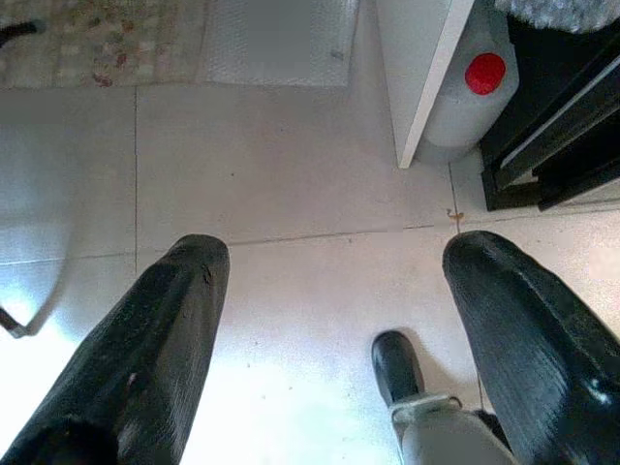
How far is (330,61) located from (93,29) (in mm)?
476

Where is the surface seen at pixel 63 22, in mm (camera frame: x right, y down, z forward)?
(-496, -418, 779)

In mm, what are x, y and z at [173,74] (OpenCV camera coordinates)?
(-259, -297, 734)

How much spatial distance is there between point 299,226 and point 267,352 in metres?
0.214

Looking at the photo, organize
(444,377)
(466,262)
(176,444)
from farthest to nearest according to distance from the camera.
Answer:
(444,377), (466,262), (176,444)

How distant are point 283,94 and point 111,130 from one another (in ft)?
1.071

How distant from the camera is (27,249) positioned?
2.292 ft

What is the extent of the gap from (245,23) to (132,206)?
0.398m

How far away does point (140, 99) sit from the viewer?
0.737m

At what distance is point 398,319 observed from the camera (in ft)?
2.078

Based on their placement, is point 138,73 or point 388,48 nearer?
point 388,48

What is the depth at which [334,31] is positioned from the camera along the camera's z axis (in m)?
0.715

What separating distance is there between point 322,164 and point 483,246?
0.612m

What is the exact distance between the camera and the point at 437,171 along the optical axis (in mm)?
670

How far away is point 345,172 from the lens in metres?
0.682

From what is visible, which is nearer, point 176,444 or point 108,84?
point 176,444

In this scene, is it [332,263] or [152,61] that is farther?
[152,61]

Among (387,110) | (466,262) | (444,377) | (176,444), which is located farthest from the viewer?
(387,110)

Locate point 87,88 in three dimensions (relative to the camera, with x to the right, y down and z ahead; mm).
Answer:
(-431, -277, 751)

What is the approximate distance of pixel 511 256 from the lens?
8.1 cm

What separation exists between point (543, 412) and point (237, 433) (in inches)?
25.70

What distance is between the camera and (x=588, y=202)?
25.51 inches

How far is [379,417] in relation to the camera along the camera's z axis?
0.613 meters
